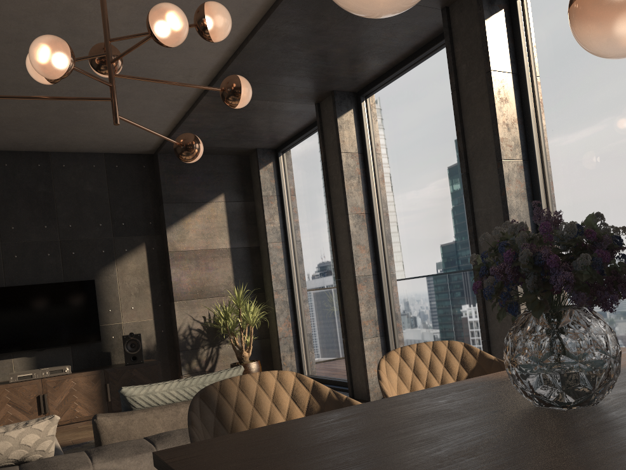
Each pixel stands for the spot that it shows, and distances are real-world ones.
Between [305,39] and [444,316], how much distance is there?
2482 millimetres

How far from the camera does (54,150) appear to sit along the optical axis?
21.3 feet

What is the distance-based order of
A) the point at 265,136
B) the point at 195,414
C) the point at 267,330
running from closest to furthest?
the point at 195,414, the point at 265,136, the point at 267,330

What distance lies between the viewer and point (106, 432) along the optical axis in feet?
6.84

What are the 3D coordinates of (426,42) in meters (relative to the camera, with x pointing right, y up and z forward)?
(0.93, 1.56, 4.74)

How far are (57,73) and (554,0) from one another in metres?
3.02

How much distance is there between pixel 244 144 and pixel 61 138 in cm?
203

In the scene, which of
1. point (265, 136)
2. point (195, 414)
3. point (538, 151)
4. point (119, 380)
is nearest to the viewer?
point (195, 414)

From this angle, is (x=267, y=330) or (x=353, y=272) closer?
(x=353, y=272)

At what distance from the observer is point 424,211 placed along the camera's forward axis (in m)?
4.89

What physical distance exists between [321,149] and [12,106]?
2.86m

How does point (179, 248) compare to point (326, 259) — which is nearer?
point (326, 259)

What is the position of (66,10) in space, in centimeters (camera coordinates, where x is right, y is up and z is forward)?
(-158, 143, 376)

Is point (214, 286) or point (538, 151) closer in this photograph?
point (538, 151)

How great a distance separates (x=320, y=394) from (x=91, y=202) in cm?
568

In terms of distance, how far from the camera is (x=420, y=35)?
4.59 m

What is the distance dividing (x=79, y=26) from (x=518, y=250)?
3797mm

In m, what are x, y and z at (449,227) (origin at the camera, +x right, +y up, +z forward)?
(1.12, 0.06, 4.62)

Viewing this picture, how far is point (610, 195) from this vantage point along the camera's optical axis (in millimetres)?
3402

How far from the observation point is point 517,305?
1084 millimetres

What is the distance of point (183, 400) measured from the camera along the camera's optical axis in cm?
229

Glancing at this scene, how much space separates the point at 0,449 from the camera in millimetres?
1833

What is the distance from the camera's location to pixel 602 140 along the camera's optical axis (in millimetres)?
3446
